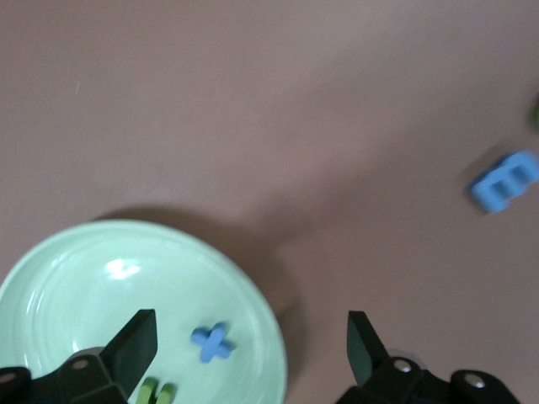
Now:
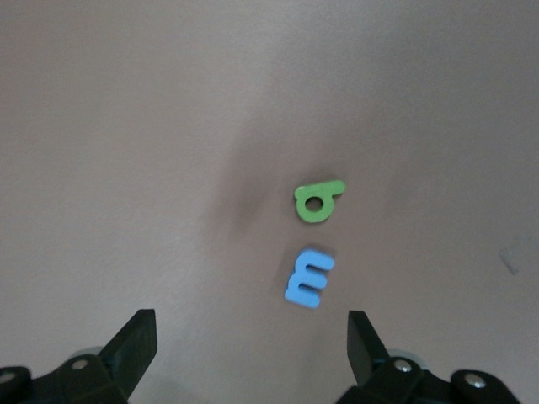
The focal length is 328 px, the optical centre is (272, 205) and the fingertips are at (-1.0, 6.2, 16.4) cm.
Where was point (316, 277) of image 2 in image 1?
[517, 183]
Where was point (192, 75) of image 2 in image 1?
out of view
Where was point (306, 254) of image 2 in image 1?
[518, 157]
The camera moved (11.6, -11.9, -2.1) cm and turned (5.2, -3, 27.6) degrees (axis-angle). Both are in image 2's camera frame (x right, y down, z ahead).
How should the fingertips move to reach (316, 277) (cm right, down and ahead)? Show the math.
Same point in image 1: (517, 183)
Lens distortion: small
Without the rotation = (517, 183) rotated by (-5.2, 3, -27.6) degrees = (507, 94)
Disparity in x = 507 - 316 = 191 px
Pixels from centre = 507 - 272 = 235 px
Depth = (focal length · move right - pixels from centre · move ahead) / disparity = (328 · 11.6 - 235 · (-2.1)) / 191 = (3804.8 - (-493.5)) / 191 = 4298.3 / 191 = 22.5 cm
Right of the camera = (x - centre x) · depth / focal length = (316 - 272) · 22.5 / 328 = 3.0 cm
Down from the camera = (y - centre y) · depth / focal length = (277 - 205) · 22.5 / 328 = 4.9 cm
From the fingertips = (right, down, depth) - fingertips = (3.0, 4.9, 22.5) - (-1.0, 6.2, 16.4) = (4.0, -1.3, 6.1) cm
Is that point where the fingertips would close? no
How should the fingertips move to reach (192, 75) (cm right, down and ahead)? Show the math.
Same point in image 1: out of view, so can't triangulate
Estimated depth ≈ 20.9 cm
Right of the camera = (x - centre x) · depth / focal length = (192 - 272) · 20.9 / 328 = -5.1 cm
Down from the camera = (y - centre y) · depth / focal length = (75 - 205) · 20.9 / 328 = -8.3 cm
From the fingertips = (right, down, depth) - fingertips = (-5.1, -8.3, 20.9) - (-1.0, 6.2, 16.4) = (-4.1, -14.5, 4.5) cm
Is that point where the fingertips would close? no
